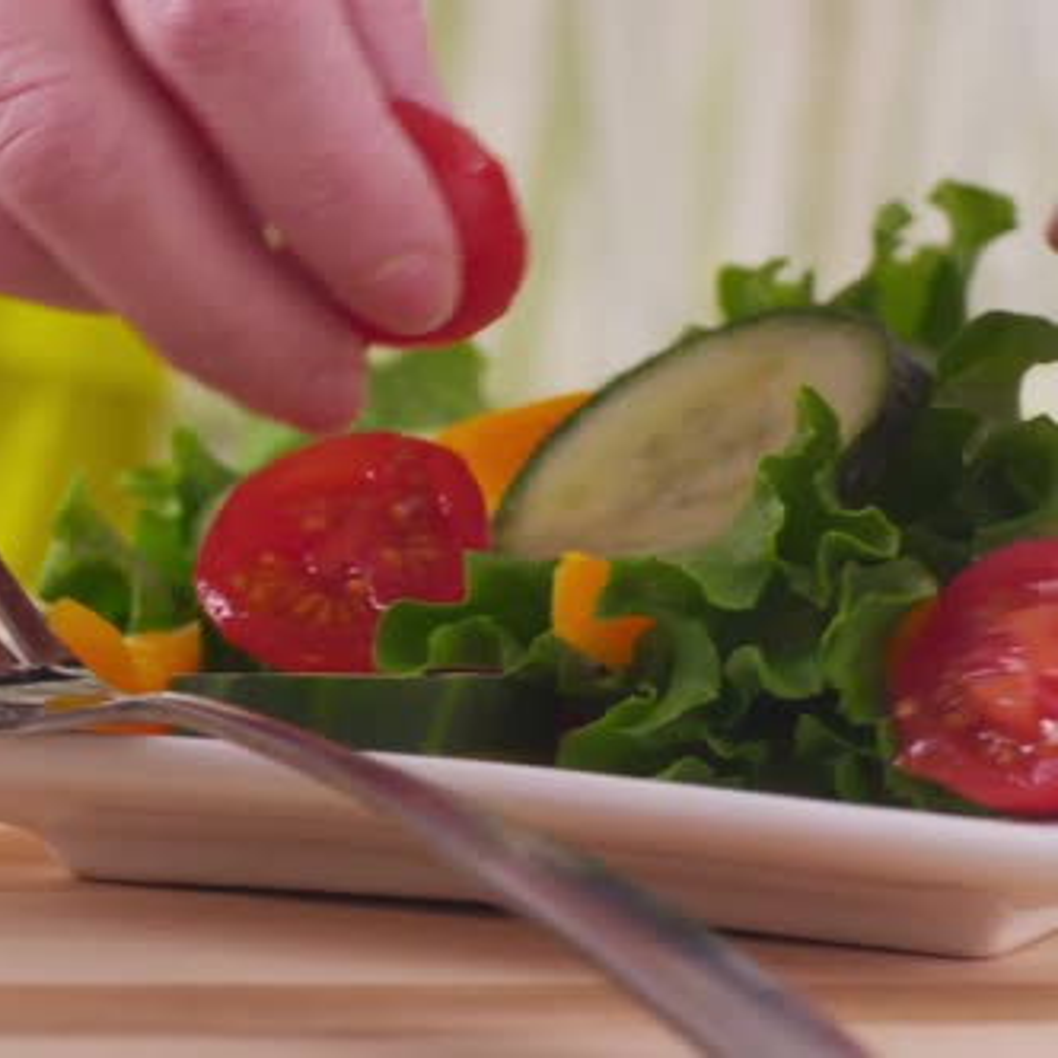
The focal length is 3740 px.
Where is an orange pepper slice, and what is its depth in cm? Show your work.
Position in the image: (129, 654)
Opposite edges: (46, 619), (195, 670)
Apparent size = √((195 - 46)² + (670 - 619)²) = 157 px
Actual size ≈ 1.6 cm
Distance from the camera = focal length · actual size / apparent size = 3740 · 1.6 / 157 = 38.1 cm
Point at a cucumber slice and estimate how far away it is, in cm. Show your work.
Position in the image: (705, 434)
Opposite edges: (495, 527), (906, 352)
Apparent size = √((906 - 495)² + (527 - 352)²) = 447 px
Actual size ≈ 4.5 cm
Distance from the camera = focal length · actual size / apparent size = 3740 · 4.5 / 447 = 37.7 cm
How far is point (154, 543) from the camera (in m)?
0.43
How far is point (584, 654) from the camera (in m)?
0.35
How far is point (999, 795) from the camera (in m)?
0.33
